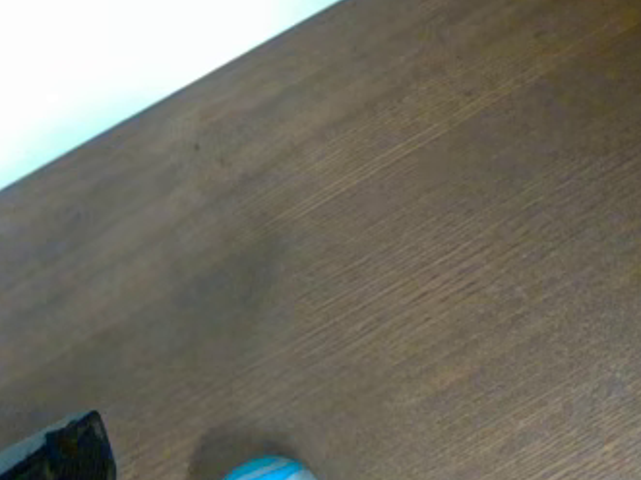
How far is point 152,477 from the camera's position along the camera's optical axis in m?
0.38

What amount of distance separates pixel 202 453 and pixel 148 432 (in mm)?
38

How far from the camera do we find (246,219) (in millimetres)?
424

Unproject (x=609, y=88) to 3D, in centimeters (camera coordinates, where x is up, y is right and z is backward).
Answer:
(9.8, 18.6, -38.0)

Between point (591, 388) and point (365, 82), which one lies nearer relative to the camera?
point (591, 388)

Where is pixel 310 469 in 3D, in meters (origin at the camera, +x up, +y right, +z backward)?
(-0.125, -0.004, -0.351)

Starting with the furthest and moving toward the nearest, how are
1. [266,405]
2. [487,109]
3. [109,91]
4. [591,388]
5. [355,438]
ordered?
[109,91] → [487,109] → [266,405] → [355,438] → [591,388]

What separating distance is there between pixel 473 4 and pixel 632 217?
0.642ft

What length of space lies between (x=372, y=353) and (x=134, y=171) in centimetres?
22.3

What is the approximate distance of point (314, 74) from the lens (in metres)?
0.45

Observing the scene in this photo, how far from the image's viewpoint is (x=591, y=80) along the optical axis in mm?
385

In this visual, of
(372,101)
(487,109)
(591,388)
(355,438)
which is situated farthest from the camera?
(372,101)

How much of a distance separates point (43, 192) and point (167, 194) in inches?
3.95

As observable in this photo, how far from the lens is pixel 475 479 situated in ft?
1.05

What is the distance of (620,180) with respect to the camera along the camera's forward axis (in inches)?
13.96

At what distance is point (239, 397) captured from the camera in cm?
38.0

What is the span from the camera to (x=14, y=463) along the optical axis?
0.09 metres

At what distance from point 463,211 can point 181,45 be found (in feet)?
0.76

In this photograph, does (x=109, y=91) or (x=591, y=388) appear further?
(x=109, y=91)

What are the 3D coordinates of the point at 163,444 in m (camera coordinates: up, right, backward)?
(-0.117, -0.088, -0.383)

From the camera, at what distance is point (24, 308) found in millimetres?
450

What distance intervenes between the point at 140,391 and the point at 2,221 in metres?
0.18

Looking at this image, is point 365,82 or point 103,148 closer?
point 365,82
